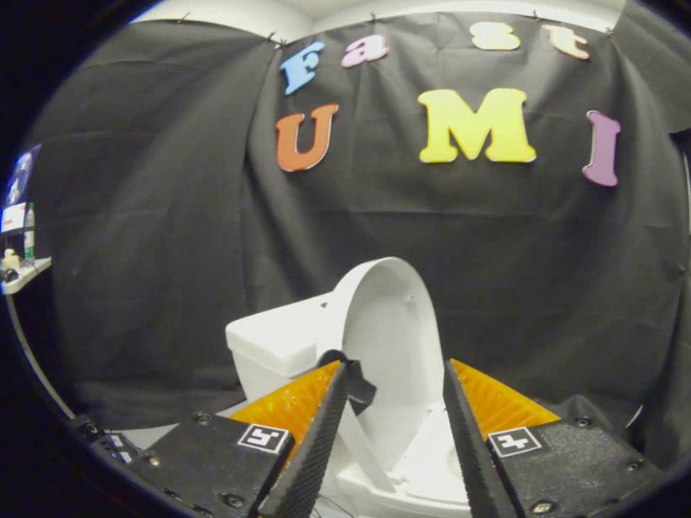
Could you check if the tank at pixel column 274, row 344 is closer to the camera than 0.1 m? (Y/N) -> N
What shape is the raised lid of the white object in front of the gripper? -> It is a rounded oval.
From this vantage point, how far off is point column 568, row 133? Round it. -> 0.58 m
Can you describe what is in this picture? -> A gripper with black and orange fingers is in front of a white model toilet with its lid up, with a black curtain and colorful letters behind it.
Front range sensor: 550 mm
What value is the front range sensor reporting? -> The front range sensor reads 550 mm.
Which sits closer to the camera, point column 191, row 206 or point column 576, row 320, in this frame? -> point column 576, row 320
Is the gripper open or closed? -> It is open.
